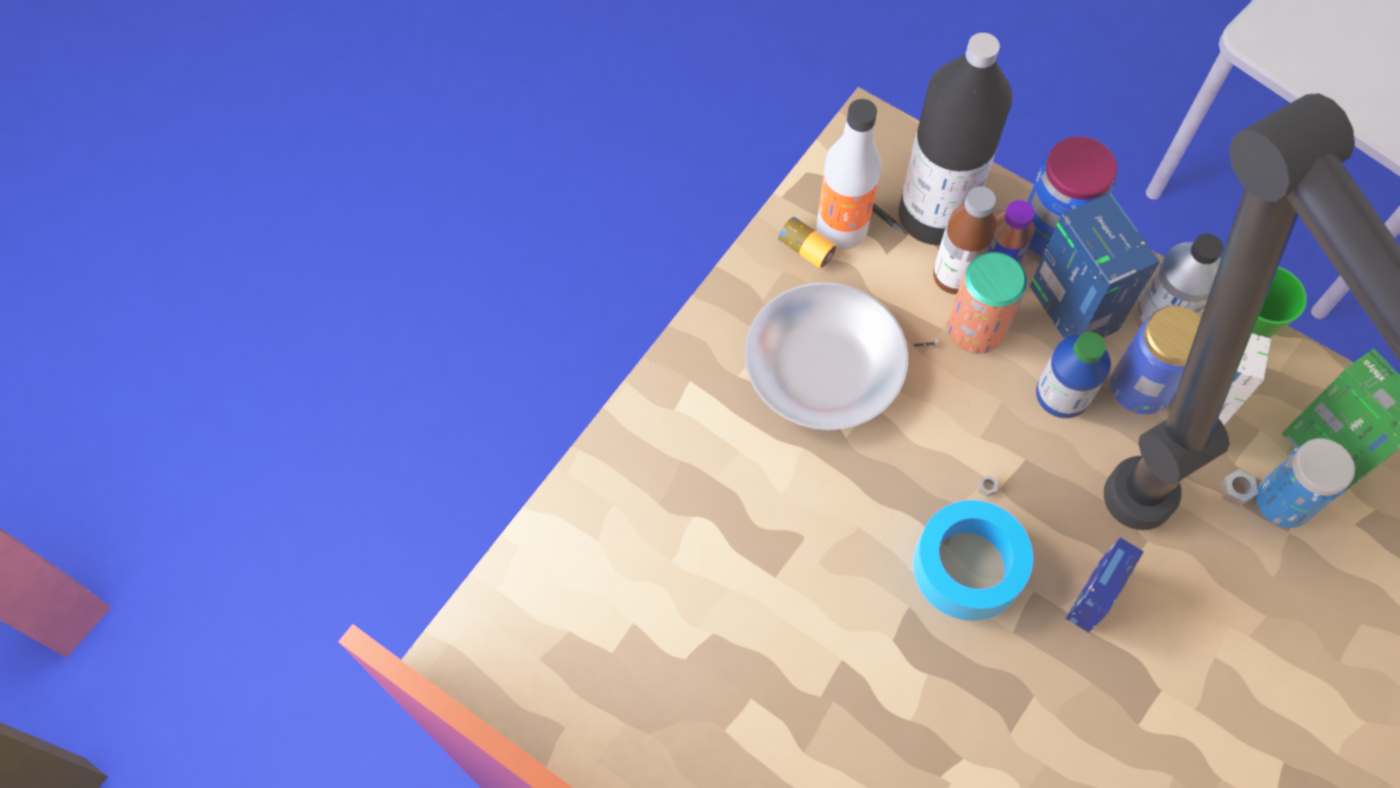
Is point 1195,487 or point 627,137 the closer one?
point 1195,487

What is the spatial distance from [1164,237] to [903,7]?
28.62 inches

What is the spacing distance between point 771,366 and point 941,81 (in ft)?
1.181

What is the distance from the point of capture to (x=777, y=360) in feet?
5.097

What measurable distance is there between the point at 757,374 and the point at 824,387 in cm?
7.8

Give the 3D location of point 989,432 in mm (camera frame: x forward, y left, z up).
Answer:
(1523, -319, -42)

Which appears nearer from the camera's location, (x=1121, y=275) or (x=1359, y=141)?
(x=1121, y=275)

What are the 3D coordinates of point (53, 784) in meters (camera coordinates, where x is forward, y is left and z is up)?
(2.101, 0.983, -0.594)

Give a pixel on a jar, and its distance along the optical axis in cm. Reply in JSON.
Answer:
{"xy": [1305, 483], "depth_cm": 138.4}

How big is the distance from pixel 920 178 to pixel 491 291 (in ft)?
4.140

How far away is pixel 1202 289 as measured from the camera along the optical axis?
146.5 cm

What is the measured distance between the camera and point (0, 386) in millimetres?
2534

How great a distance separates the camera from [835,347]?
5.124 feet

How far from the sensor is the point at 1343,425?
1.420 meters

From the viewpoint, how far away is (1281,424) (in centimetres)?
152.6

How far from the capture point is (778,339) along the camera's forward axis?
1.561 metres

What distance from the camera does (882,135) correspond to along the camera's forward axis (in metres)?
1.684

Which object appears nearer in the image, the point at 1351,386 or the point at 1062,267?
the point at 1351,386
